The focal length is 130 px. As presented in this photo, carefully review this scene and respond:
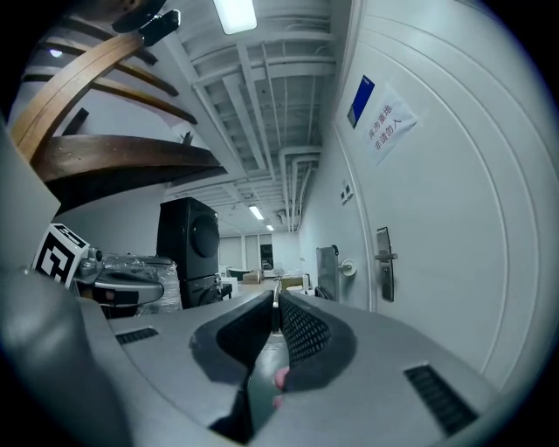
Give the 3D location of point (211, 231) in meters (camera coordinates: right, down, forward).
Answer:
(-0.802, 0.071, 1.465)

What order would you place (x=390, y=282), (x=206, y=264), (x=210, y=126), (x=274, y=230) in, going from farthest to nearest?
1. (x=274, y=230)
2. (x=206, y=264)
3. (x=210, y=126)
4. (x=390, y=282)

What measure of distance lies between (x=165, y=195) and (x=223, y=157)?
166.1cm

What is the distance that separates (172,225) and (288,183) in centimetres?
177.2

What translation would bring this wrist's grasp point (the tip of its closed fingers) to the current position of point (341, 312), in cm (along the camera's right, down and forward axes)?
(4.5, 0.1, -3.8)

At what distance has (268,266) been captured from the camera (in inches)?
178.33

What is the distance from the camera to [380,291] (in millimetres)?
515

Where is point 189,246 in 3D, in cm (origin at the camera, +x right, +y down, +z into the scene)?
(-85.5, 19.9, 111.5)

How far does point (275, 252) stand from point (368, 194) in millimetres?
4120

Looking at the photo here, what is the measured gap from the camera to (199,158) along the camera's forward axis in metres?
1.185

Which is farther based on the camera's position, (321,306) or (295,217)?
(295,217)

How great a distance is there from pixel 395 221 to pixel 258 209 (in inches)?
123.00

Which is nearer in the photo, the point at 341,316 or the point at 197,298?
the point at 341,316

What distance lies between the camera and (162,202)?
204.5 cm

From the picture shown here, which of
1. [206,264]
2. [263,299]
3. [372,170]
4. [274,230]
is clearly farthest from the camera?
[274,230]

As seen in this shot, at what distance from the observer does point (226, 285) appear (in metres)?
2.009

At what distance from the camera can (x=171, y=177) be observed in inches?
71.93

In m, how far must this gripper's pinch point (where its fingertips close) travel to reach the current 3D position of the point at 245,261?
4.812

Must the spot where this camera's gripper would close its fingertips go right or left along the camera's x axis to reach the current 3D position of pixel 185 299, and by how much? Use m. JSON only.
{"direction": "left", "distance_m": 0.854}

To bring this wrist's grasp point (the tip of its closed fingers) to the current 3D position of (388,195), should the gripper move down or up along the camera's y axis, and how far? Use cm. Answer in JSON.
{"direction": "up", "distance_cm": 17.9}

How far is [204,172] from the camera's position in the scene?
1.943 meters

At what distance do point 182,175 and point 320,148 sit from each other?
2208 mm

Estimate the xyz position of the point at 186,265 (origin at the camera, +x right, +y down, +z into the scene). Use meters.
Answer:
(-0.849, 0.366, 1.036)

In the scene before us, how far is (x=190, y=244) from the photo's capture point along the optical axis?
1.134 m

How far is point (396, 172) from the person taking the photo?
0.391m

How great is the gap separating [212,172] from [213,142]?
0.748m
